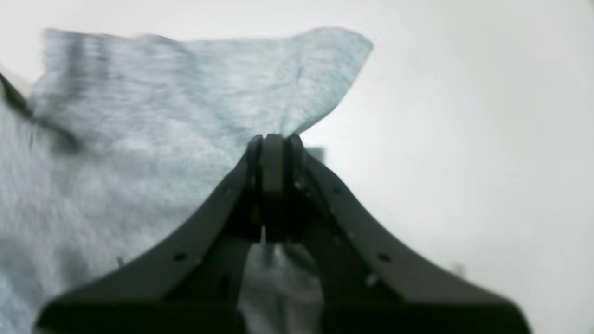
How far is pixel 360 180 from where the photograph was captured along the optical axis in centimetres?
12.7

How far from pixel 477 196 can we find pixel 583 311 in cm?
9.0

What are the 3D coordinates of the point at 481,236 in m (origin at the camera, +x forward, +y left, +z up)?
(0.128, -0.094, -0.035)

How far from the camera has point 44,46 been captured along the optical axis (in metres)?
0.124

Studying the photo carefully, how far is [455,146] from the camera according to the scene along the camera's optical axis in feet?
0.404

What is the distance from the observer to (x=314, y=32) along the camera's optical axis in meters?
0.120

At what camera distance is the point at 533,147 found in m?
0.122

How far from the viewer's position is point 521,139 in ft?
0.399

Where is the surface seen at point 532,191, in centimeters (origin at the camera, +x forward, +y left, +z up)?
(12.5, -11.7, -1.2)

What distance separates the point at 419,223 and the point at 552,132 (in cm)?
7.6

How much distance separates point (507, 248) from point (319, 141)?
0.367ft

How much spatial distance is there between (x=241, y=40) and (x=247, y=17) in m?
0.011

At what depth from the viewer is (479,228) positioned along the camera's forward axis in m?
0.128

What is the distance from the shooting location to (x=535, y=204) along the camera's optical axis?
0.413ft

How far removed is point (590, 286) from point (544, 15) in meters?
0.141

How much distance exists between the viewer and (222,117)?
0.120m

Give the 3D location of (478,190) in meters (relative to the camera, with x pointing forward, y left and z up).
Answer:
(0.126, -0.090, -0.012)
